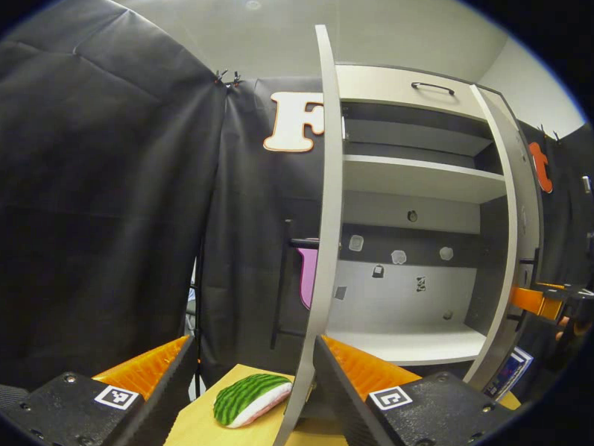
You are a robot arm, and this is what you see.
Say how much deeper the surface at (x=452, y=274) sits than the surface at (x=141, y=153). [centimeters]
14.1 centimeters
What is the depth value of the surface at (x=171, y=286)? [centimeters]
58.2 centimeters
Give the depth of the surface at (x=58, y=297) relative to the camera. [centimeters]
25.4 centimeters
